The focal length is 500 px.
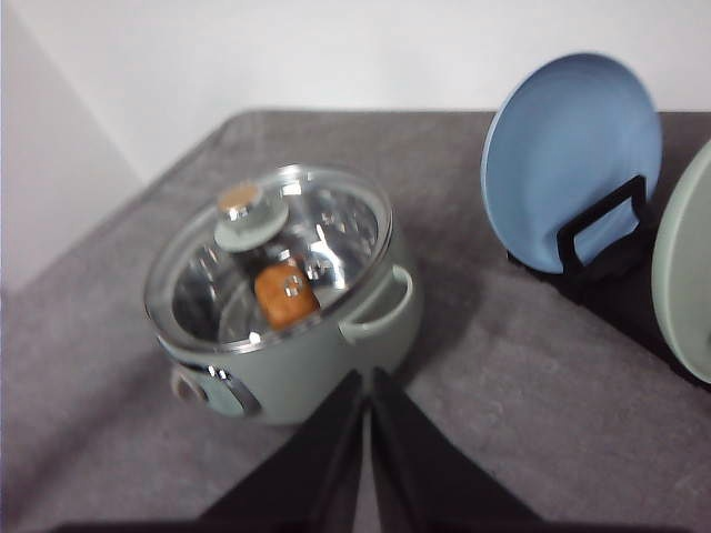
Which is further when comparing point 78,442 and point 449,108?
point 449,108

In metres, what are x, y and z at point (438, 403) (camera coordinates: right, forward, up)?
(0.066, 0.453, -0.125)

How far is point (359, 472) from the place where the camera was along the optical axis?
0.107 metres

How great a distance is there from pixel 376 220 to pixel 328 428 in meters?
0.382

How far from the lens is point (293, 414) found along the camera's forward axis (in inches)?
17.00

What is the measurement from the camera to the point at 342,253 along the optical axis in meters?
0.544

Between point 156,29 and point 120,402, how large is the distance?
0.843m

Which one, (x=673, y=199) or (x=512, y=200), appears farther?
(x=512, y=200)

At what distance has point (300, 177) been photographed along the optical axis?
1.726 feet

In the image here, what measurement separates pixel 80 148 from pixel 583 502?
155.3 cm

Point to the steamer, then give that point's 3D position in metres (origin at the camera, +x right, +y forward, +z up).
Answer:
[288,300], at (-0.072, 0.467, -0.033)

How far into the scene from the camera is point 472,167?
27.14 inches

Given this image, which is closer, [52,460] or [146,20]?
[52,460]

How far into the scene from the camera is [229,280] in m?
0.534

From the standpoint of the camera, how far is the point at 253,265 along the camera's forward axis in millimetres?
544

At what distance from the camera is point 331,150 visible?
0.847 m

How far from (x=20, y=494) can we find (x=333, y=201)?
0.447 m

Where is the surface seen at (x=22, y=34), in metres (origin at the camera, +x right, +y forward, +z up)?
(-0.877, 1.282, 0.590)
